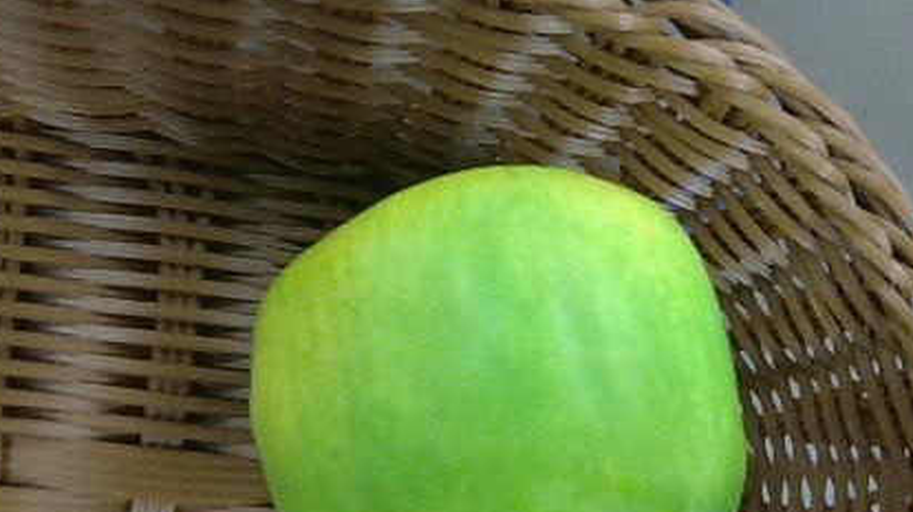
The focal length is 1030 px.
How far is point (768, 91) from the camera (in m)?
0.192
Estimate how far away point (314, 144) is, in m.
0.218
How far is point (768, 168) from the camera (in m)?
0.199
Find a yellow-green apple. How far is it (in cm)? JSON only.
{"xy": [495, 400], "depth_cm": 16.1}
